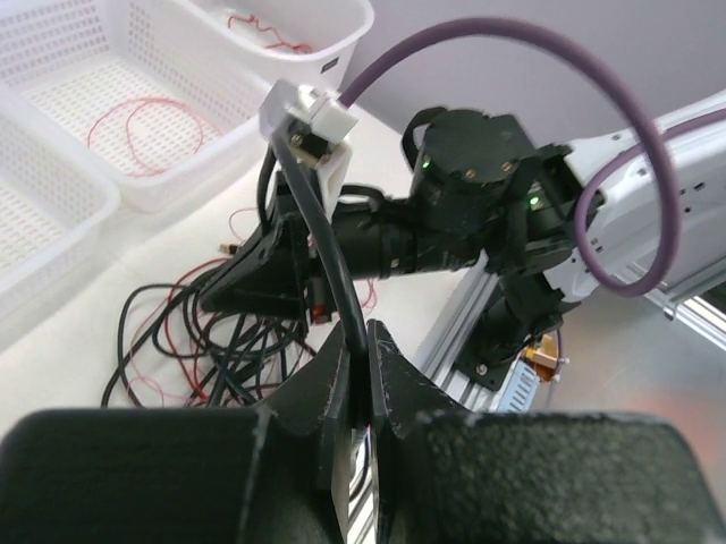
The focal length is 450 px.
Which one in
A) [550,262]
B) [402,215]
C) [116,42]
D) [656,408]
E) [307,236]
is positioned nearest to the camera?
[307,236]

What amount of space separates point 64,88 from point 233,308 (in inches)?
22.11

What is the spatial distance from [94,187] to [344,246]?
1.132 ft

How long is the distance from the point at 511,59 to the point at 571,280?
0.41m

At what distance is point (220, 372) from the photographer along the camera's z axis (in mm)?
499

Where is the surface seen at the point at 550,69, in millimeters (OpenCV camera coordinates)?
(309, -336, 673)

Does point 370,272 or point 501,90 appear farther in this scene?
point 501,90

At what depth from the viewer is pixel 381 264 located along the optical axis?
0.989 ft

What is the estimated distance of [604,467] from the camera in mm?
30

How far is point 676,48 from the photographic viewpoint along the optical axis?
22.67 inches

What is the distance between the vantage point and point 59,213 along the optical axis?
1.787ft

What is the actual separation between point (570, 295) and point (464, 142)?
326 millimetres

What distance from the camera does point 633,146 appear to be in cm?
30.7

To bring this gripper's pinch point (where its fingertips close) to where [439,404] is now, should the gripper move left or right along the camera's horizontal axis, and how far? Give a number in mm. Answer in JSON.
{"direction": "right", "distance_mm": 17}

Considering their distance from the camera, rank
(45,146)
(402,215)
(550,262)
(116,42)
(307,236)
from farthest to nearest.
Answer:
(116,42)
(45,146)
(550,262)
(402,215)
(307,236)

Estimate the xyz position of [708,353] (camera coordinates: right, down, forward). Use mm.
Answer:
(610, 114, 736)

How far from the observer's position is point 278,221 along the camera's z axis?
10.76 inches

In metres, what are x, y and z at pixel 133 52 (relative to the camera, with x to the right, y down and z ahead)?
(-0.351, -0.376, 0.708)

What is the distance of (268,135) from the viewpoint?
23.8cm

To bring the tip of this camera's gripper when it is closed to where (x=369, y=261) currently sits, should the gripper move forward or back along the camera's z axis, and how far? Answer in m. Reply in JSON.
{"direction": "forward", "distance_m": 0.149}

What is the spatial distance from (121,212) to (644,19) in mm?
744

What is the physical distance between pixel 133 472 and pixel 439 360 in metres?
0.59

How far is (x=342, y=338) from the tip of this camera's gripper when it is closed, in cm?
2.9

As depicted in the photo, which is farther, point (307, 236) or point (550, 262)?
point (550, 262)

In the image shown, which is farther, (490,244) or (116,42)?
(116,42)

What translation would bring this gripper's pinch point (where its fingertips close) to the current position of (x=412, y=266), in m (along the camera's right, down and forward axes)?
(0.043, -0.030, 0.161)

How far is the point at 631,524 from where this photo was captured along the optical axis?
0.091ft
